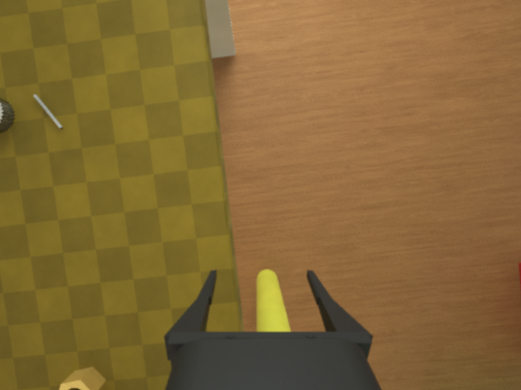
planar gripper move to the driver bit: 19.4 cm to the left, 10.3 cm up.
left or right from the jaws to the point at (74, 85): Left.
jaw alignment to the point at (2, 37): 23.8 cm to the left, 17.0 cm up.
distance, fingertips to the point at (81, 5): 28.9 cm.
the point at (74, 85) depth: 22.1 cm.
